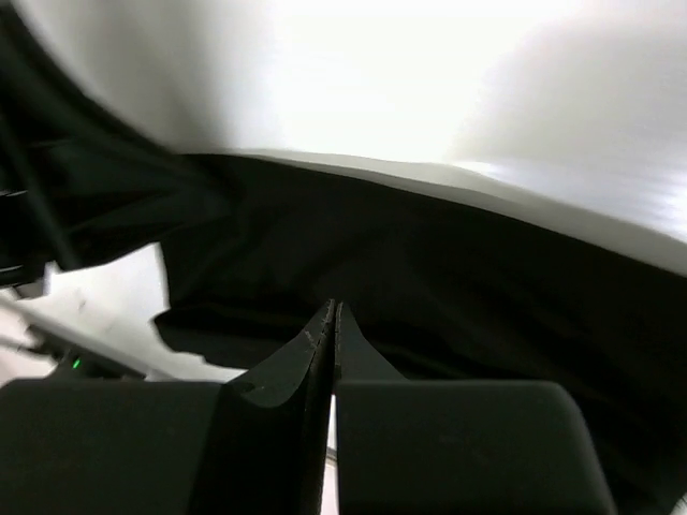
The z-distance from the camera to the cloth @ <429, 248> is 8 inches.
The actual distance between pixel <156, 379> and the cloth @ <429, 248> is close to 15 inches.
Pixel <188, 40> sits 7 inches from the camera.
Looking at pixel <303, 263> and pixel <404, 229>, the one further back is pixel <303, 263>.
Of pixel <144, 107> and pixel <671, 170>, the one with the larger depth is pixel <144, 107>.
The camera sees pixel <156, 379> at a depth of 18 inches.
